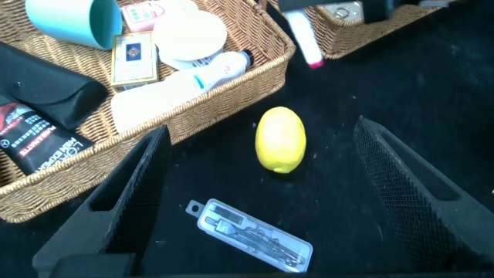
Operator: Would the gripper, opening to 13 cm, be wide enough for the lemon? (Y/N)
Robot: Y
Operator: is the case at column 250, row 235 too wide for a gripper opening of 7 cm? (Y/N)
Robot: N
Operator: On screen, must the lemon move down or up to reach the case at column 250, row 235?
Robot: down
